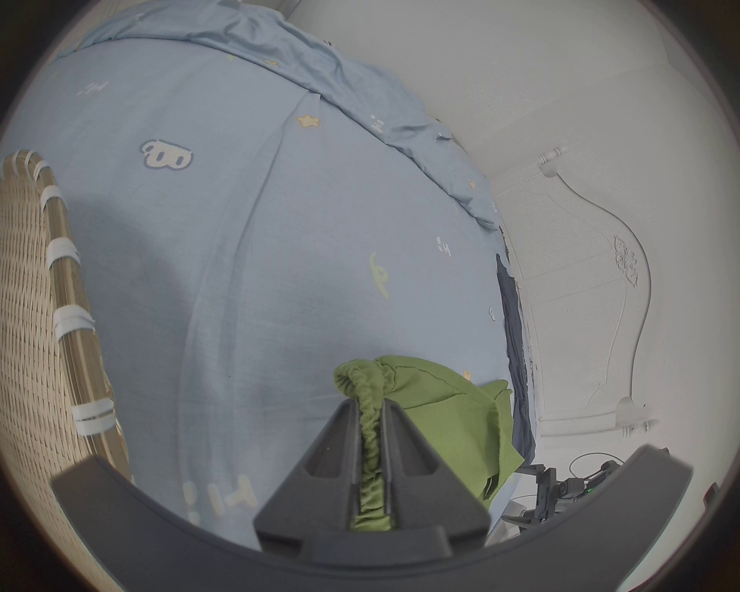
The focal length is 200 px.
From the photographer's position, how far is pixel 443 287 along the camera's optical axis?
1.026ft

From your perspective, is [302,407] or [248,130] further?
[248,130]

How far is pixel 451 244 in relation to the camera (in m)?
0.396

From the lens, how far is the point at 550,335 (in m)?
0.690

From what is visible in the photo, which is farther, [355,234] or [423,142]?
[423,142]

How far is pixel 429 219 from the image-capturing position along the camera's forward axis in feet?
1.166

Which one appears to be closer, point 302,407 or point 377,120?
point 302,407

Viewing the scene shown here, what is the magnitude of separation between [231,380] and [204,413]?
0.027 meters

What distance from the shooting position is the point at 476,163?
3.937 ft

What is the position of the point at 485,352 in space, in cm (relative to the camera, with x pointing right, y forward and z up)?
(23.8, 37.0, -11.6)

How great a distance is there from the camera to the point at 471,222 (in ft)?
1.889

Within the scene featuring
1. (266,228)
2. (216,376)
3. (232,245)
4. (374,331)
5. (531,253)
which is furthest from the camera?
(531,253)

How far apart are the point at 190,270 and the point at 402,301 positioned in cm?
20.4

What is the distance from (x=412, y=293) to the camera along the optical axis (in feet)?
0.825

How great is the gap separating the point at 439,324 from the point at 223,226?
27.3 centimetres

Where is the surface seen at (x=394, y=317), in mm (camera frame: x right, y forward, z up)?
(27, 217, -23)

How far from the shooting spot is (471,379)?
0.990 ft

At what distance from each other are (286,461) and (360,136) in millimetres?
438

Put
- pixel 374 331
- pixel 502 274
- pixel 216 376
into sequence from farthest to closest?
pixel 502 274 → pixel 374 331 → pixel 216 376

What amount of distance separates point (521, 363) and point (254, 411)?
73.1 cm

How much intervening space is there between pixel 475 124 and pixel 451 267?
1506 mm

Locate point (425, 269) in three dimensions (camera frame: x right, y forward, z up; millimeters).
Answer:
(82, 289, 39)

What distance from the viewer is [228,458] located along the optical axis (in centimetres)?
8.4
